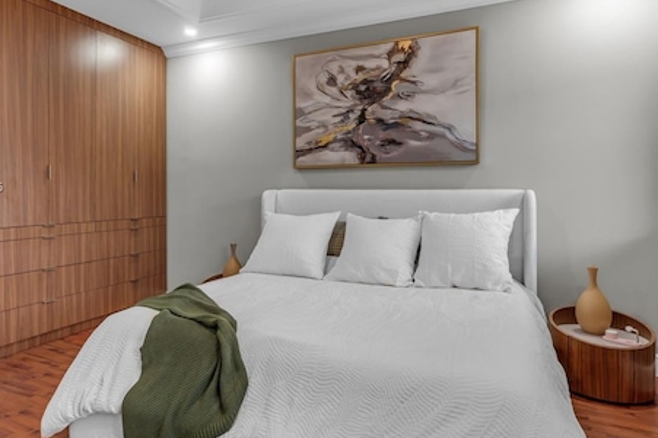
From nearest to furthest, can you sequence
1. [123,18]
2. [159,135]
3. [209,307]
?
1. [209,307]
2. [123,18]
3. [159,135]

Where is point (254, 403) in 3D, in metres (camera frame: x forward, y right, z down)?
(1.78, -0.28, 0.69)

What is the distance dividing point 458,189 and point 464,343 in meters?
1.98

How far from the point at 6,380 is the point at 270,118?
2.79 m

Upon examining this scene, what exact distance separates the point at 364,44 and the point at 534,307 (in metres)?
2.35

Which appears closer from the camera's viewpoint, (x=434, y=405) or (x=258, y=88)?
(x=434, y=405)

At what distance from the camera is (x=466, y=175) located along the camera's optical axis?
363 cm

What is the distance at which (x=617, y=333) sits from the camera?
3050 millimetres

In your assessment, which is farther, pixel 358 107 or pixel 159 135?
pixel 159 135

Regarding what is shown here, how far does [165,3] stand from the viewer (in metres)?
3.46

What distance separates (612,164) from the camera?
10.9 ft

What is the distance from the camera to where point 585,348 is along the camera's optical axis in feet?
9.26

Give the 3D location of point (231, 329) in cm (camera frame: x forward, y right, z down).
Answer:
(196, -41, 46)

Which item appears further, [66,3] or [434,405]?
[66,3]

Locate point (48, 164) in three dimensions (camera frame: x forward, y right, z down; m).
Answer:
(3.43, -2.19, -0.42)

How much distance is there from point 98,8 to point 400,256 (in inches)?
120

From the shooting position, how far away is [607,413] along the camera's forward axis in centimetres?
268

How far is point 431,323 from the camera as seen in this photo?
2.12 metres

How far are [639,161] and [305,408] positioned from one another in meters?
2.82

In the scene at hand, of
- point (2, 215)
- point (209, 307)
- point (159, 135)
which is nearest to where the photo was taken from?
point (209, 307)

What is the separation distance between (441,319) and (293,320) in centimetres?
66

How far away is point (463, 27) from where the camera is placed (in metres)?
3.56

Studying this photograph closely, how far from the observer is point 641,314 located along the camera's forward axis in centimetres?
331
